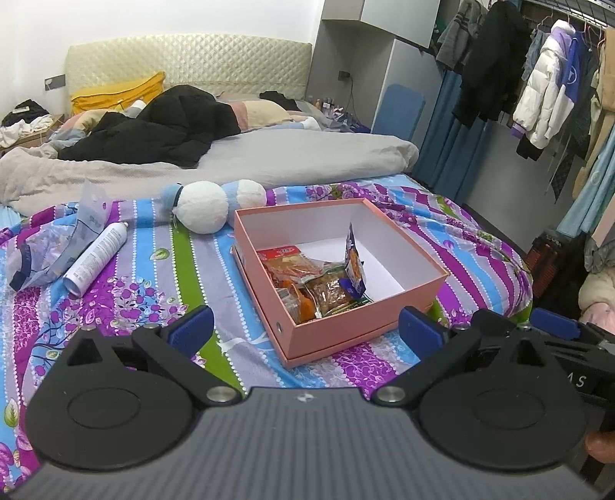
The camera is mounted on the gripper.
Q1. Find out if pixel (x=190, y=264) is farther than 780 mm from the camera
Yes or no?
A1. no

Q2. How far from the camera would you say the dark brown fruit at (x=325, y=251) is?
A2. I can't answer that: there isn't a dark brown fruit in the photo.

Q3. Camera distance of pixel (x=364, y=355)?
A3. Around 482 mm.

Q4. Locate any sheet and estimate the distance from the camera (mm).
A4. (x=162, y=277), 552 mm

